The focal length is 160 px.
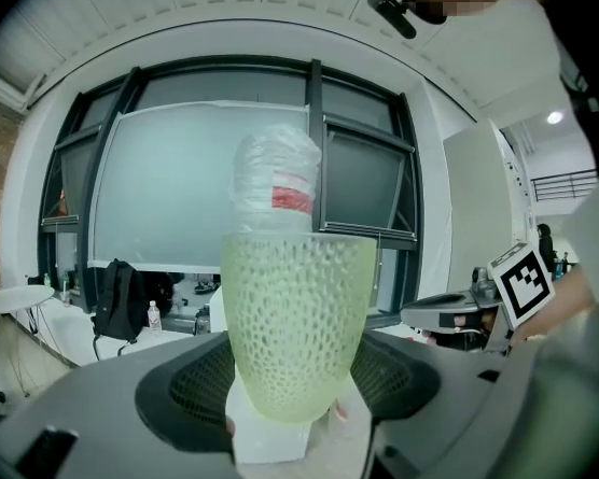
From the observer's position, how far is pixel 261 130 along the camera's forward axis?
15.56 inches

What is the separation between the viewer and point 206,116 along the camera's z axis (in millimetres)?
897

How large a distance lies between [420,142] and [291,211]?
149.9 centimetres

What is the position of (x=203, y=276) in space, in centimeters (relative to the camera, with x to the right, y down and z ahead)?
(-64.4, 24.1, 96.6)

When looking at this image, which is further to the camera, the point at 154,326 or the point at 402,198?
the point at 402,198

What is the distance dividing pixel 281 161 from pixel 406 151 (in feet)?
4.483

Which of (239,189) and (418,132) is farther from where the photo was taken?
(418,132)

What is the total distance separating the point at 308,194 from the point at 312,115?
35.21 inches

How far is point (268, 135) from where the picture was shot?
391 millimetres

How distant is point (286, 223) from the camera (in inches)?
15.85

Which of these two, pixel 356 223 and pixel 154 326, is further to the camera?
pixel 356 223

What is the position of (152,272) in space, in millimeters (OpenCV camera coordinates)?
(-992, 214, 847)

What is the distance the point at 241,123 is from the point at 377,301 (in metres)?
1.935

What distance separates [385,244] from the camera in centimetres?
109.8

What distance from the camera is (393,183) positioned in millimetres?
1281

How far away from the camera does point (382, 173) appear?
1.247 m

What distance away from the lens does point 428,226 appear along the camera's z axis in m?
1.094

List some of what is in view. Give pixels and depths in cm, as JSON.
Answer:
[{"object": "pale green dimpled cup", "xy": [296, 323], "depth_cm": 5.5}]
